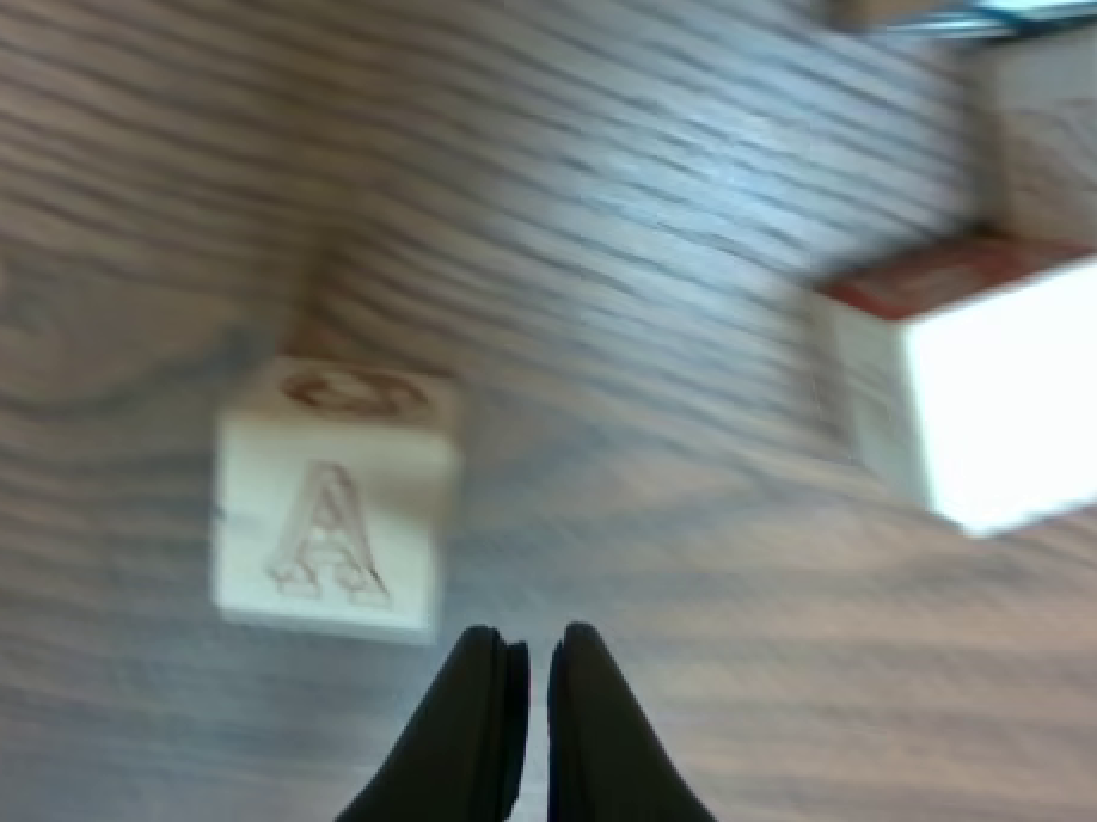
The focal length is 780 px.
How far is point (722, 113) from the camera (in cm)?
12.0
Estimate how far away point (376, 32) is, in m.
0.115
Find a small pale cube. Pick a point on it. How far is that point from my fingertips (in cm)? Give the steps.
Where the fingertips would meet: pixel (498, 668), depth: about 9.5 cm
Small pale cube: pixel (338, 431), depth: about 10.0 cm
Ahead = object depth - fingertip depth = 10.0 - 9.5 = 0.5 cm
Right of the fingertips: about -2.1 cm
Down from the fingertips: about -2.9 cm
Straight-line distance = sqrt(ahead^2 + right^2 + down^2) = sqrt(0.5^2 + (-2.1)^2 + (-2.9)^2) = 3.6 cm
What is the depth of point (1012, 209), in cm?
11.8
